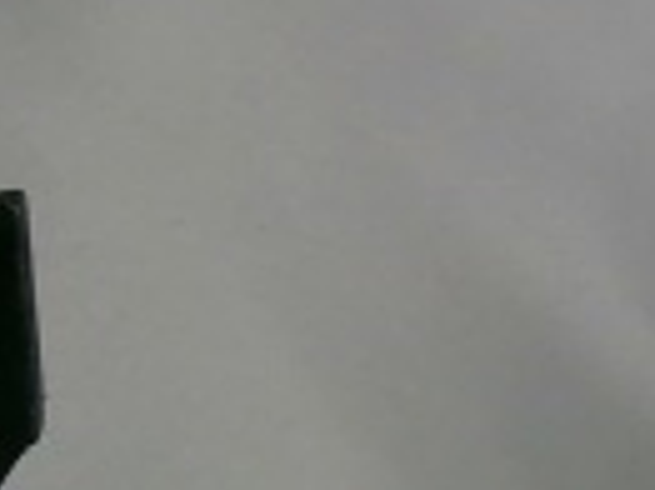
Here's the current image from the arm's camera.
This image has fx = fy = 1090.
**Compare the depth of point (462,467) and point (387,167); which is closer to the camera?**
Point (462,467).

**Estimate depth: point (252,52).**
28 cm.

**In the actual world, point (377,482) is how far from point (252,52)?**
12 cm.

